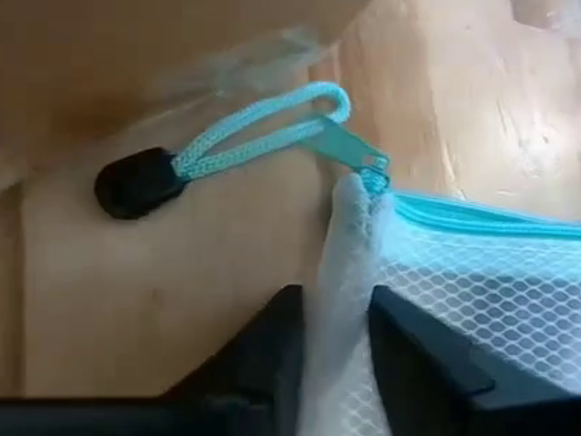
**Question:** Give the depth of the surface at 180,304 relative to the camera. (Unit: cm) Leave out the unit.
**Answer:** 9.6

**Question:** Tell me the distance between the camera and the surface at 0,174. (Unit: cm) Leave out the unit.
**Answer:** 8.7

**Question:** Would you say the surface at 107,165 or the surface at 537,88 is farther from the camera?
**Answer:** surface at 537,88

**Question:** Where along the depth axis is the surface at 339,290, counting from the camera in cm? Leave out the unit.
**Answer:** 10.3

